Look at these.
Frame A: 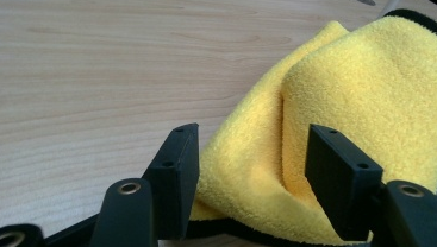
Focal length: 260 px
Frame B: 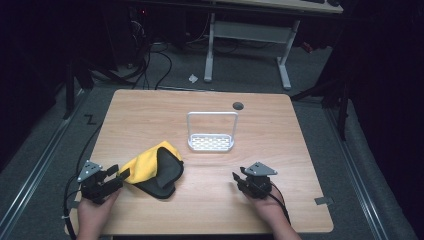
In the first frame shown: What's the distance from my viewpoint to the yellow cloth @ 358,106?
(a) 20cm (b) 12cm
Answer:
b
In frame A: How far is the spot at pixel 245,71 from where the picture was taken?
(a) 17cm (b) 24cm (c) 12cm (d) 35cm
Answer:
b
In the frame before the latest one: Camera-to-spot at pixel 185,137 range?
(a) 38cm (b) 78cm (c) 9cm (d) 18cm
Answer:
c
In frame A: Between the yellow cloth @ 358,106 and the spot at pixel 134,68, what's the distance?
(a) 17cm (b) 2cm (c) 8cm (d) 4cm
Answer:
a
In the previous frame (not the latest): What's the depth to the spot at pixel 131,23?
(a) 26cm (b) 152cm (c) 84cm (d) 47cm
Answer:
a
